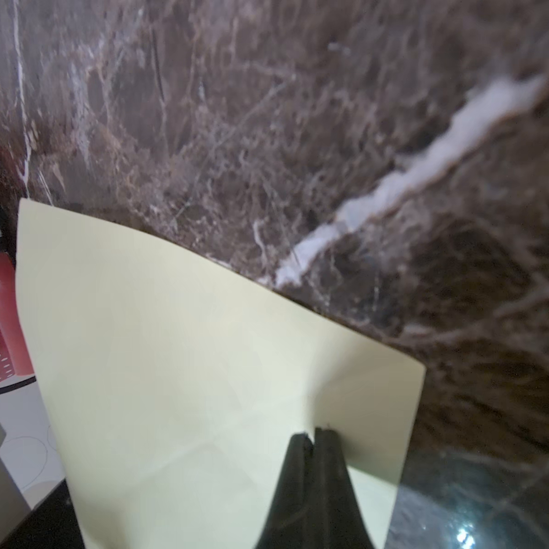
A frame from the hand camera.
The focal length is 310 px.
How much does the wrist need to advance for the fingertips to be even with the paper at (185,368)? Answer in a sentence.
The fingertips would draw level with the paper at (185,368) after a forward move of 3.6 centimeters.

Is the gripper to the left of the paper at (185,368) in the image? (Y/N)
N

